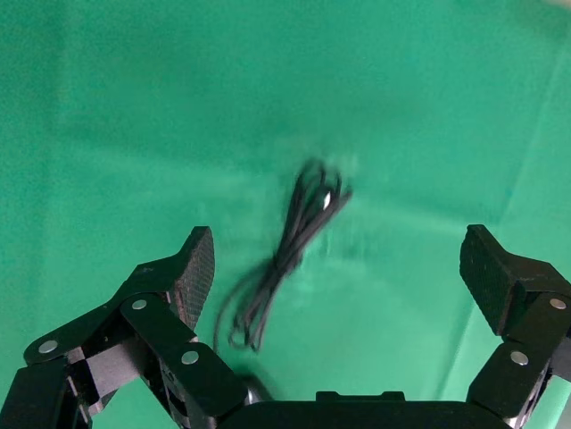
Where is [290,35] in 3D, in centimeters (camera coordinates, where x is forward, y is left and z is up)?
(24.3, -0.3, 11.1)

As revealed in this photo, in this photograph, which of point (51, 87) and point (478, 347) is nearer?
point (51, 87)

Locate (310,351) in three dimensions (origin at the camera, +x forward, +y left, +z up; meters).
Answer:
(0.294, -0.019, -0.104)

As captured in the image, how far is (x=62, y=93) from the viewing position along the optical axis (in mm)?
229

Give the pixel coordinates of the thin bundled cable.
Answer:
(291, 255)

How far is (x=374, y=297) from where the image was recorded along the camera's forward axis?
294 mm

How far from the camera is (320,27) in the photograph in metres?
0.245

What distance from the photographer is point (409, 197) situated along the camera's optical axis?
0.926 ft

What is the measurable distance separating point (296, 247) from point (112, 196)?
0.397 feet

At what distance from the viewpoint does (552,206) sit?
305mm

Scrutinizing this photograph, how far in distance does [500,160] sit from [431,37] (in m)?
0.108

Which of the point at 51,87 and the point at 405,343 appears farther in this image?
the point at 405,343

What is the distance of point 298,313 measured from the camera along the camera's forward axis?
0.937 ft

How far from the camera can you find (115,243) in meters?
0.252

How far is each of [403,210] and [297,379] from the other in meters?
0.152

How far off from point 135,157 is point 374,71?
163 mm

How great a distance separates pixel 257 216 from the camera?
264 millimetres
